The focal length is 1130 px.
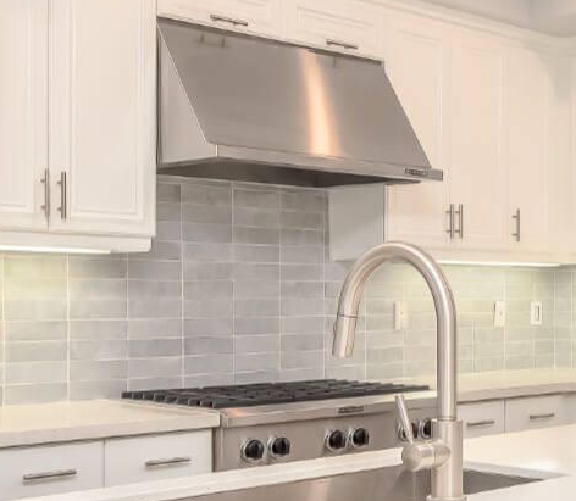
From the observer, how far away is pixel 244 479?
2018 millimetres

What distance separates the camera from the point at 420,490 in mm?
2238

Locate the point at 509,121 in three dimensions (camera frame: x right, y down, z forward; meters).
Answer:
(0.93, -0.55, 4.77)

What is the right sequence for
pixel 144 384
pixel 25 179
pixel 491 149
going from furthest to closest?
pixel 491 149 → pixel 144 384 → pixel 25 179

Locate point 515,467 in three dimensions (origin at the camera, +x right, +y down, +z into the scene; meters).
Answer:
(0.44, 0.42, 2.18)

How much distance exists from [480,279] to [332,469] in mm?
3047

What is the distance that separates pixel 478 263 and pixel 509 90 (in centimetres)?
74

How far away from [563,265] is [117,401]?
2.38 meters

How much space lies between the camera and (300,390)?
3.78m

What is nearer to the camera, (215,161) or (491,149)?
(215,161)

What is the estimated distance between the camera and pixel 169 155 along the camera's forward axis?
11.5ft

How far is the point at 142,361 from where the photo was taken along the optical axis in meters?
3.82

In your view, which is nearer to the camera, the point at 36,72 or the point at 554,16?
the point at 36,72

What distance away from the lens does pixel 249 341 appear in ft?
13.5

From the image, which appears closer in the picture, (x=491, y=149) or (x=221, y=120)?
(x=221, y=120)

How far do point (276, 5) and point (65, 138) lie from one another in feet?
3.13

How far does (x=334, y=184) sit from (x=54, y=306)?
119 centimetres

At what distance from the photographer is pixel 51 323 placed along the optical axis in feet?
11.8

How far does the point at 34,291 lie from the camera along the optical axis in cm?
358

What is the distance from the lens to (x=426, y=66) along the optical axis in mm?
4400

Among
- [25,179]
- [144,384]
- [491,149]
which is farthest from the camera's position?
[491,149]

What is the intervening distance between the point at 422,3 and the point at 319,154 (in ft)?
3.52

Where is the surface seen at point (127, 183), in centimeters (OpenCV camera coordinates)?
(-49, -20, 346)
